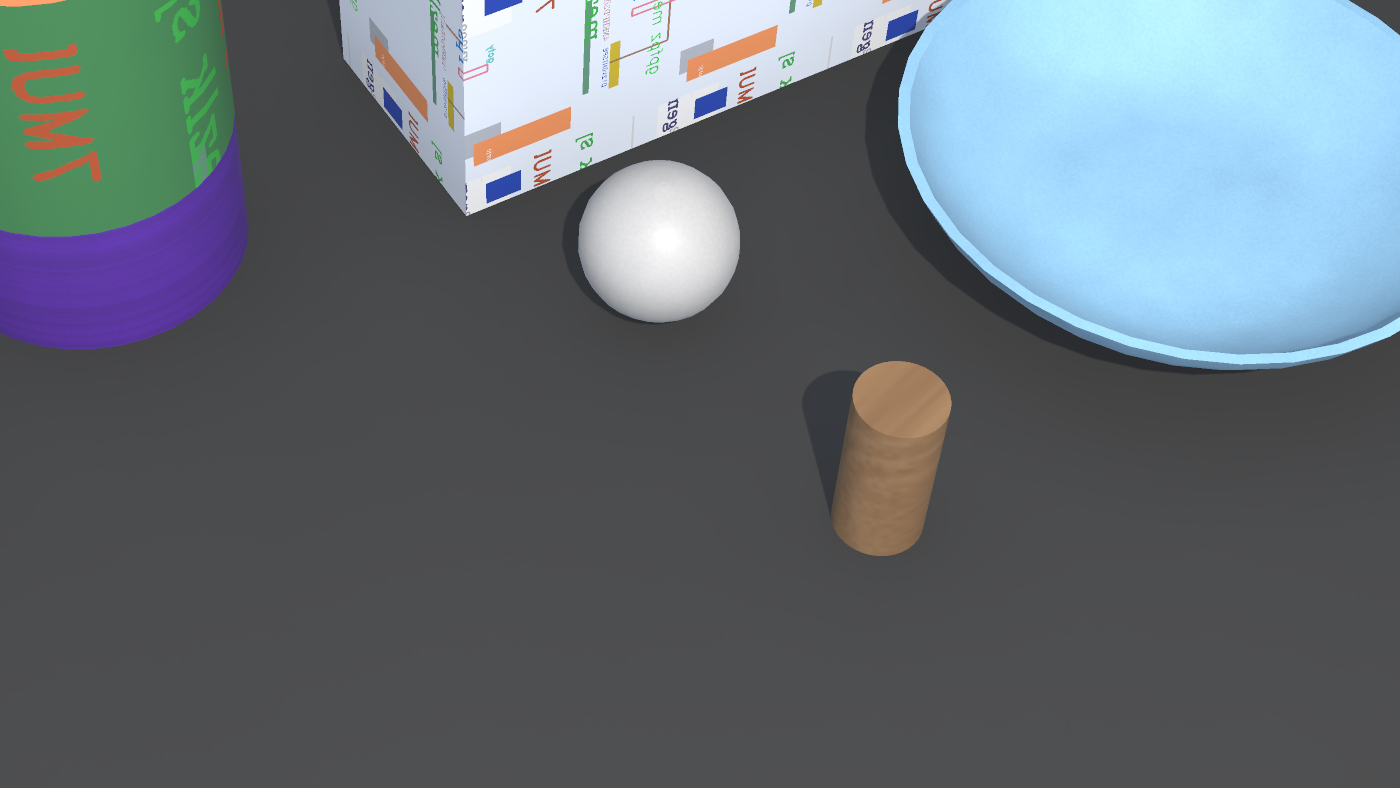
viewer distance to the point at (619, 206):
55.5 centimeters
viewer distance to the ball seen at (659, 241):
55.1 centimeters
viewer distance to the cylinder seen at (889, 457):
51.2 centimeters
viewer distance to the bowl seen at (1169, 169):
62.2 centimeters
